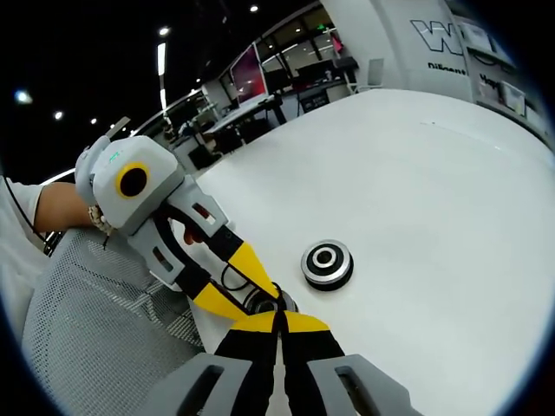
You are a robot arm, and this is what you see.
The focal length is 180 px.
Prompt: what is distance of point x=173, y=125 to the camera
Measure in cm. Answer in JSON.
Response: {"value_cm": 286.9}

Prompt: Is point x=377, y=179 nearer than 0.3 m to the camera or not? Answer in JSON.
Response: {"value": true}

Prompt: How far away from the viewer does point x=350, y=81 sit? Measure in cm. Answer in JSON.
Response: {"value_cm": 170.8}

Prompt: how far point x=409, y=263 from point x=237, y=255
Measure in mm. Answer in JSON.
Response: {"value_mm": 144}

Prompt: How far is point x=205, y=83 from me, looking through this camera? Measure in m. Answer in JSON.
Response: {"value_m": 3.895}

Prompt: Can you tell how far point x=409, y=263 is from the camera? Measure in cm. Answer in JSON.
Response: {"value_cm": 12.6}

